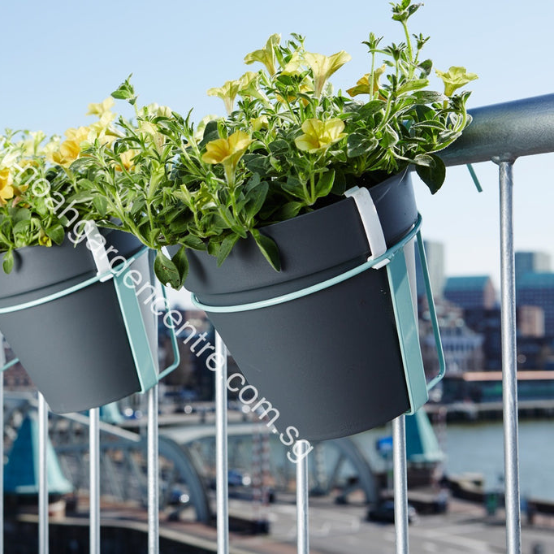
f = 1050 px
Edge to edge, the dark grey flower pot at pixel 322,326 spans 8 inches.
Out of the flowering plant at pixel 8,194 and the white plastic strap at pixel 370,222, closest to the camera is the white plastic strap.
